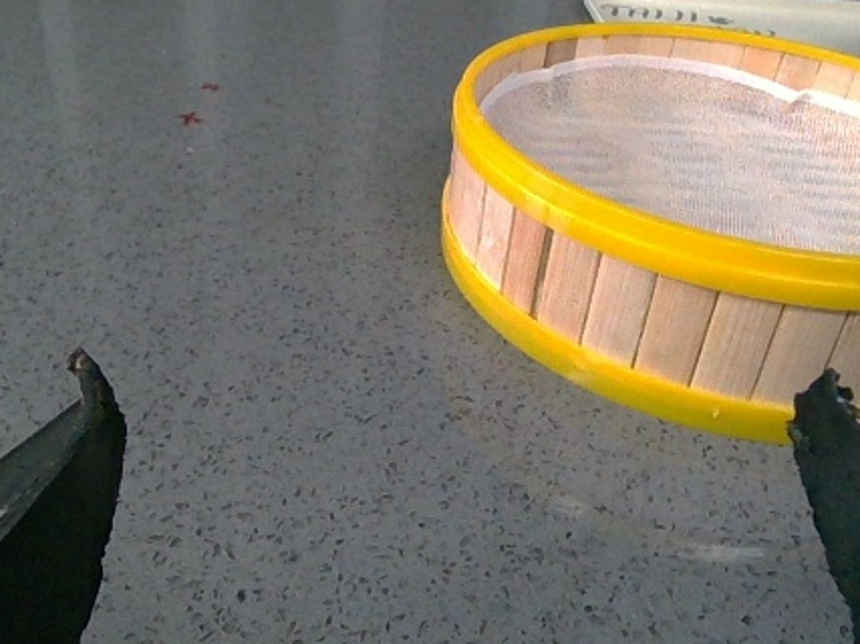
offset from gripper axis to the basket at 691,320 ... 83 millimetres to the right; 67 millimetres down.
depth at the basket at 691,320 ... 236 millimetres.
